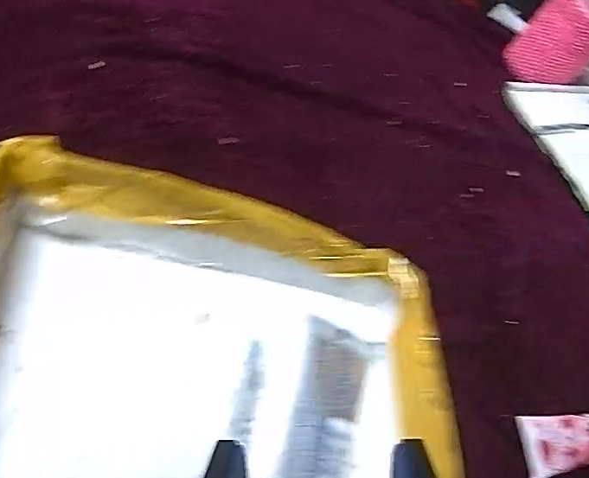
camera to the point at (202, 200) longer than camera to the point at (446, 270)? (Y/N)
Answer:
N.
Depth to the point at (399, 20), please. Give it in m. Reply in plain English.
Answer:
The depth is 0.482 metres.
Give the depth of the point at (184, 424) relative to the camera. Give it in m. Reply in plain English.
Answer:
I'd estimate 0.180 metres.
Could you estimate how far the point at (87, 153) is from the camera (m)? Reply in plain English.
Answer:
It's roughly 0.238 metres from the lens.
